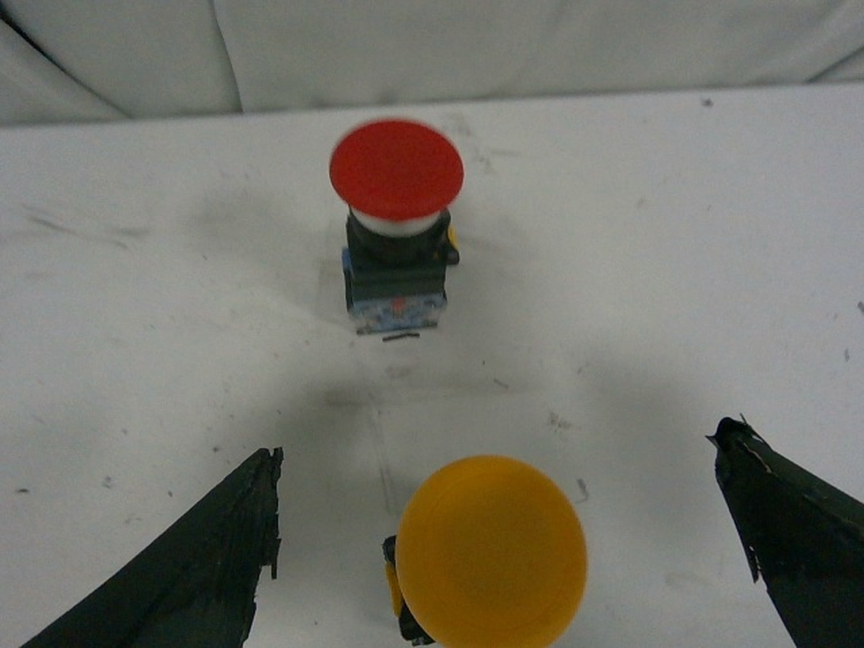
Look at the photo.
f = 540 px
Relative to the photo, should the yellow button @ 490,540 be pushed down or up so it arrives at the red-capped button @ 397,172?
Up
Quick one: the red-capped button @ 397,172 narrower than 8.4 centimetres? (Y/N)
Y
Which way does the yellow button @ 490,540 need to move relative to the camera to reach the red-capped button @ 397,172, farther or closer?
Farther
